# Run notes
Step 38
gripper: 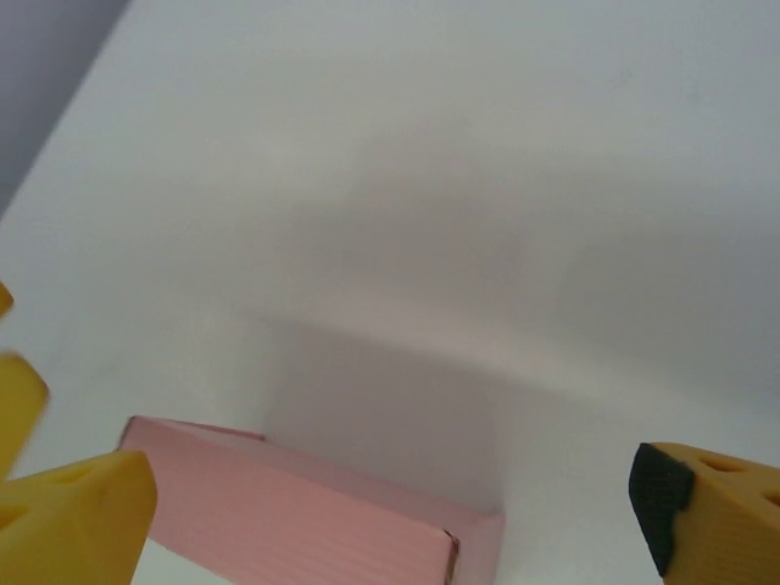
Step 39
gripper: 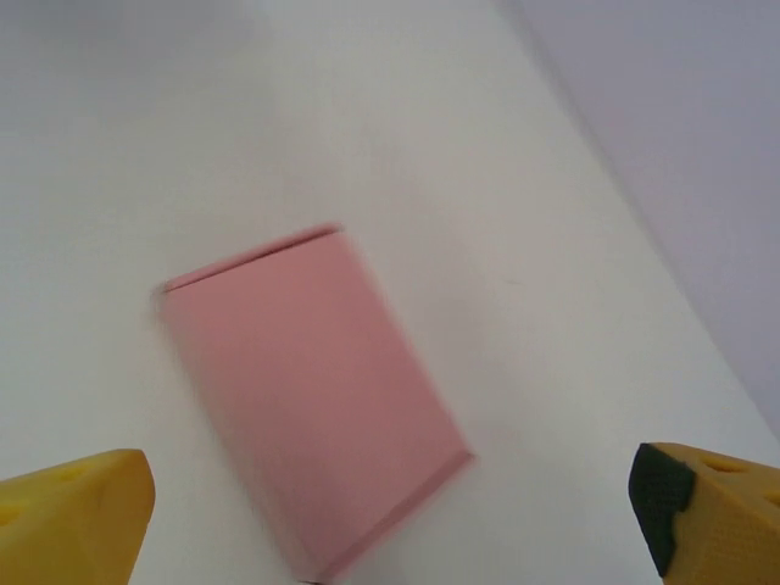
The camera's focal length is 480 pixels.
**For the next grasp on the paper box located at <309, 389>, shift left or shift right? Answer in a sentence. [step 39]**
With the gripper as reference, the paper box located at <309, 389> sits to the left.

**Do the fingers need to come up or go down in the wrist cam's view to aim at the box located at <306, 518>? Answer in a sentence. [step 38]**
From the wrist cam's viewpoint, getting the tool on the box located at <306, 518> means going down.

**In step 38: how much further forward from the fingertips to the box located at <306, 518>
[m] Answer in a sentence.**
The box located at <306, 518> lies ahead of the gripper tips, along the gripper axis, by 0.044 meters.

